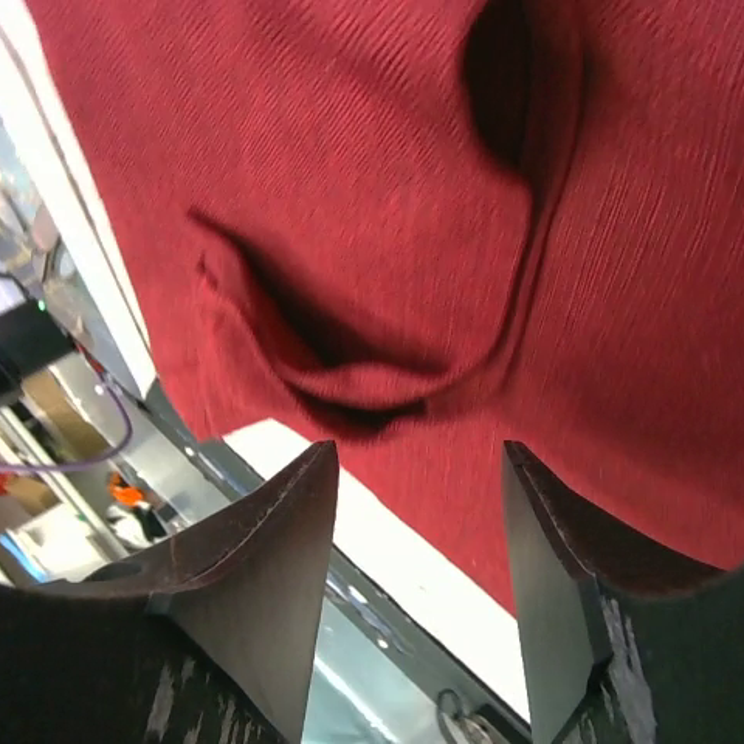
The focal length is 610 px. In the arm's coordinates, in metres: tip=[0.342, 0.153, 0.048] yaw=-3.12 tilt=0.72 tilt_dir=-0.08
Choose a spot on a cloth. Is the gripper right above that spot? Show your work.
Cloth: at (619, 236)
Spot straight below the gripper: (492, 387)
Gap right in the image ~ 0.025 m
Gap up in the image ~ 0.058 m
Image right, in the arm's axes = (cos(yaw), sin(yaw)) = (cos(-3.12), sin(-3.12)) = (-1.000, -0.022)
Image up, in the arm's axes = (-sin(yaw), cos(yaw)) = (0.022, -1.000)
Move = gap right * image right + gap up * image up = 0.025 * (-1.000, -0.022) + 0.058 * (0.022, -1.000) = (-0.024, -0.059) m
Goal = tip + move = (0.342, 0.153) + (-0.024, -0.059) = (0.318, 0.094) m
Length of the move = sqrt((-0.024)**2 + (-0.059)**2) = 0.064 m
Lined up (within 0.02 m)? 0.064 >= 0.02, so no
